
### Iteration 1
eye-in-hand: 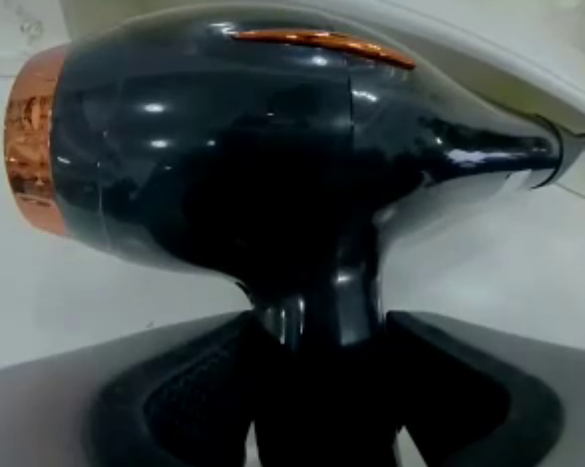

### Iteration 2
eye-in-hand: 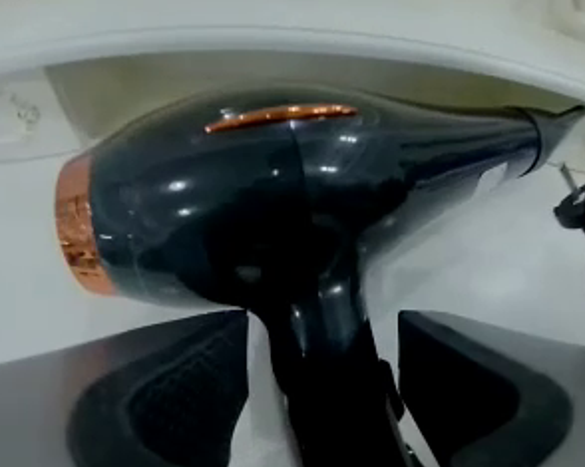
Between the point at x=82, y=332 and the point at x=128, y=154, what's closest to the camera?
point at x=128, y=154
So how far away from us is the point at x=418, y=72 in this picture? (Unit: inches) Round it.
6
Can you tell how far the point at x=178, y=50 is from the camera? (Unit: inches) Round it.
5
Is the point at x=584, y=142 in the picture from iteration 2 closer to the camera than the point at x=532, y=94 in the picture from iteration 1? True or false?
false
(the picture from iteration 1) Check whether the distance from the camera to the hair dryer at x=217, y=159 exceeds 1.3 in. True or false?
true
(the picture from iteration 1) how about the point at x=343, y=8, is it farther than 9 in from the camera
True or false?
false
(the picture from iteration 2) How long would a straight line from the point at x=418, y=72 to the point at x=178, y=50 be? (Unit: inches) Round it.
5
